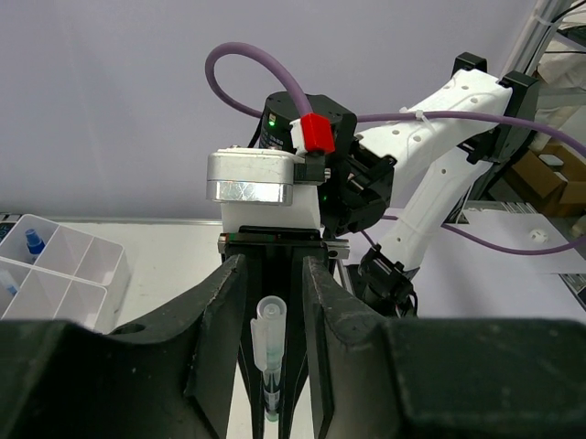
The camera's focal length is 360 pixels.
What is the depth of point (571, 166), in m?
2.182
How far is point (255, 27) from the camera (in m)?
0.593
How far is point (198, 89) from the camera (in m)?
0.652
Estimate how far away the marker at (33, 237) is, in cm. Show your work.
Real size ≈ 4.5 cm
Edges: (30, 228), (39, 254)
Apparent size = √((39 - 30)² + (254 - 228)²) = 28 px
Distance = focal length · real size / apparent size = 360 · 4.5 / 28 = 57.9 cm
